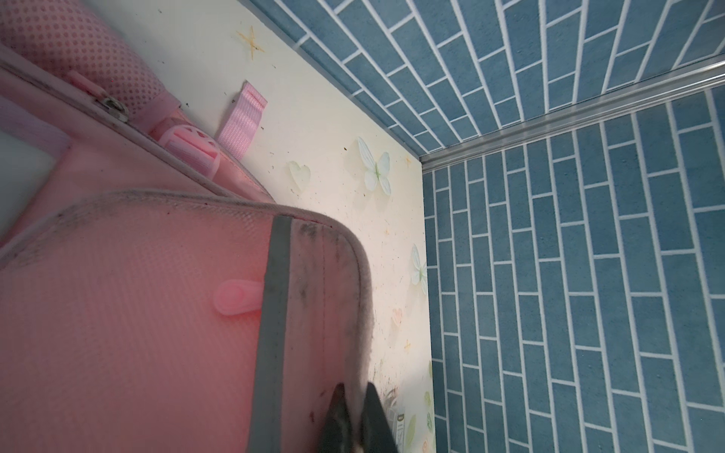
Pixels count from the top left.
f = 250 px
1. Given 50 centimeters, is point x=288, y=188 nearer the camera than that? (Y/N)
Y
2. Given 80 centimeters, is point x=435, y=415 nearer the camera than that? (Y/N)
Y
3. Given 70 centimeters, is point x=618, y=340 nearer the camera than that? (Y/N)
Y
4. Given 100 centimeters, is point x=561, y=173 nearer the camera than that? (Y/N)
Y
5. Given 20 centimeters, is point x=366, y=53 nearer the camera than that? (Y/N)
N
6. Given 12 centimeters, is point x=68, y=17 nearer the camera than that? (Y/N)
N
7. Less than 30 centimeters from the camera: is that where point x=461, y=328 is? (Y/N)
N
